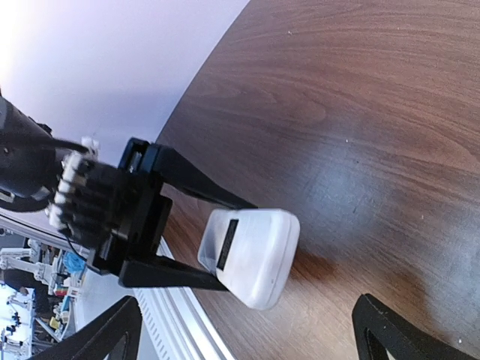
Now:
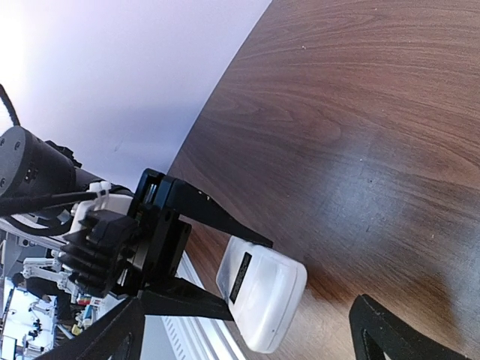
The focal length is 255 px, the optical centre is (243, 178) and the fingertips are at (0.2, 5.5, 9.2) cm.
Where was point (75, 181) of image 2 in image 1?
[54, 157]
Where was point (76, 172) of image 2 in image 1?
[56, 149]
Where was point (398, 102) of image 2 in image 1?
[385, 85]
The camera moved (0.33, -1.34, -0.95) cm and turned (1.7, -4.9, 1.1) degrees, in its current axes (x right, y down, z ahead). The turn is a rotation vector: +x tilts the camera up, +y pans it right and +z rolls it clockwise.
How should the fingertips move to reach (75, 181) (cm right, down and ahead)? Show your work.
Match in image 1: (54, 157)
Lens distortion: too large to triangulate
Estimated depth ≈ 17.5 cm
Right of the camera ≈ -13.6 cm
Down from the camera ≈ 0.3 cm
From the fingertips = (right, down, depth) - fingertips = (-13.6, 0.3, 17.5) - (0.2, 5.5, 9.2) = (-13.8, -5.2, 8.3) cm
Between the fingers? no
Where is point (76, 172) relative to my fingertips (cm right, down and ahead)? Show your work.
Match in image 1: (56, 149)
Lens distortion: too large to triangulate
Estimated depth ≈ 18.8 cm
Right of the camera ≈ -14.4 cm
Down from the camera ≈ -0.5 cm
From the fingertips = (right, down, depth) - fingertips = (-14.4, -0.5, 18.8) - (0.2, 5.5, 9.2) = (-14.6, -6.0, 9.6) cm
Between the fingers? no
